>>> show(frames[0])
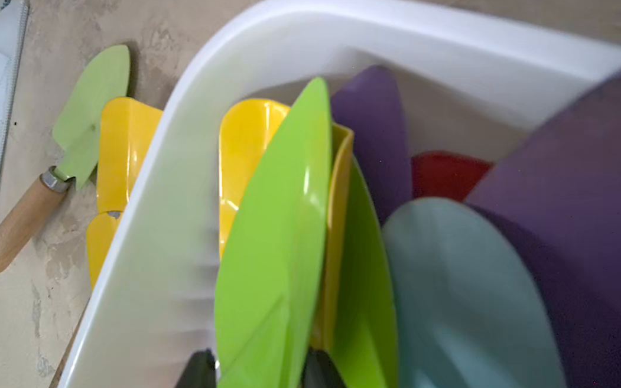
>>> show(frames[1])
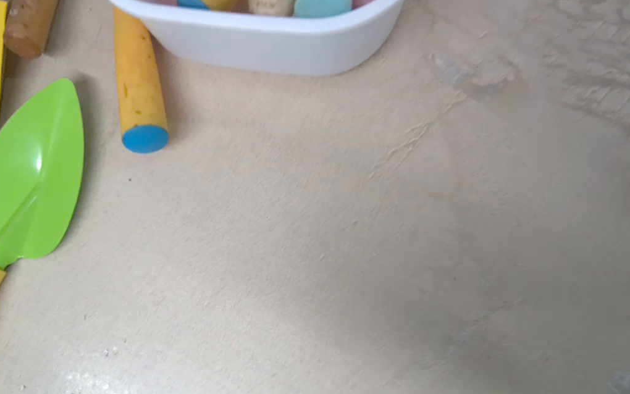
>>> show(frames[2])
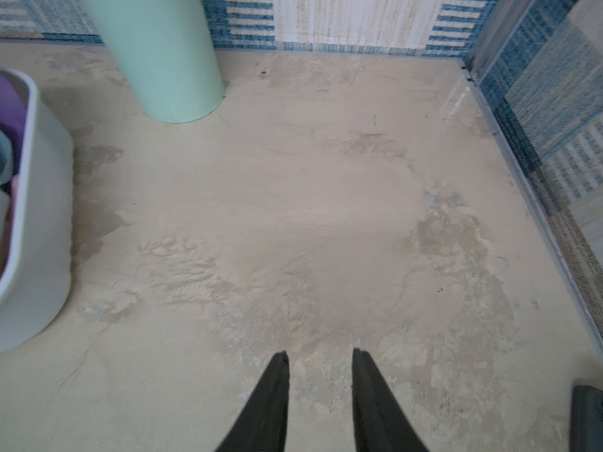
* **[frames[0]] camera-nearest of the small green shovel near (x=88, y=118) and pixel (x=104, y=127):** Pixel (x=104, y=127)
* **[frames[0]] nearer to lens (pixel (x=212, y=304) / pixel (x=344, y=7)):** Pixel (x=344, y=7)
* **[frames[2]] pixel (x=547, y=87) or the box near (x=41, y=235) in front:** The box near (x=41, y=235)
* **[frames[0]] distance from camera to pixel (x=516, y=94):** 3 in
